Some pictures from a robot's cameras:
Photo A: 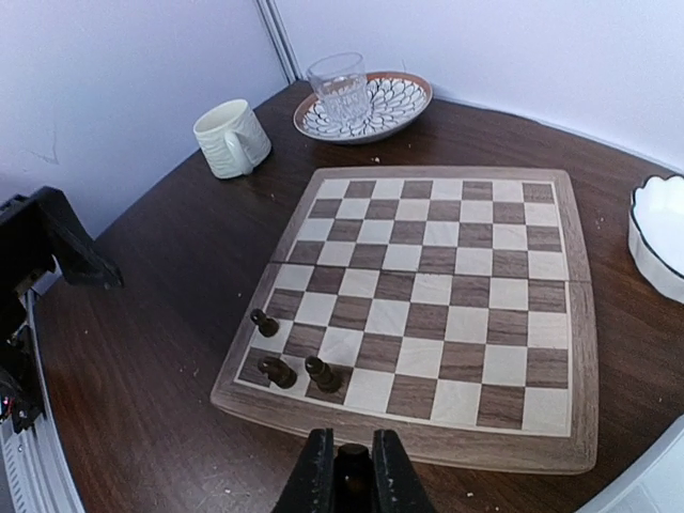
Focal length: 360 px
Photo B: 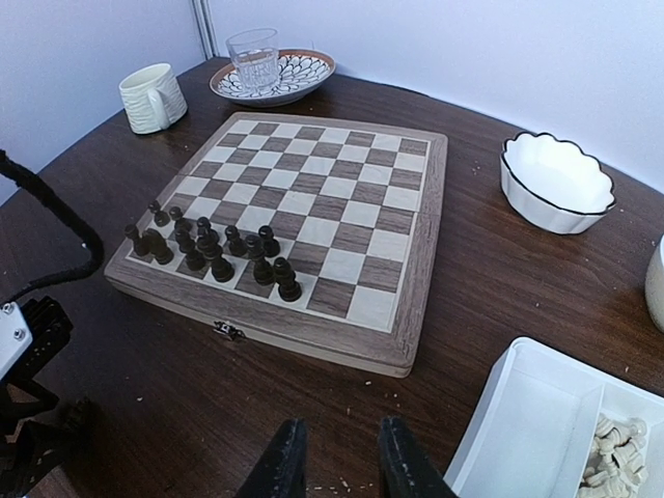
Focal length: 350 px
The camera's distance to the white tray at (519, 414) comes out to 21.3 centimetres.
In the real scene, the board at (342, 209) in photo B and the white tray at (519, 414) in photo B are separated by 22.8 centimetres, point to point.
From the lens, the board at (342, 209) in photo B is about 31.9 centimetres away.
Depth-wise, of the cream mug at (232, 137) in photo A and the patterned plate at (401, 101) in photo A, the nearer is the cream mug.
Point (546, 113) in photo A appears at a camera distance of 43.5 centimetres.
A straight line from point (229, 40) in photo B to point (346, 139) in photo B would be 29.1 centimetres long.
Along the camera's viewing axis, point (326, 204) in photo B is 32.2 centimetres out.
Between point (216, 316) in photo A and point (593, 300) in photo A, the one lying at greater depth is point (216, 316) in photo A.
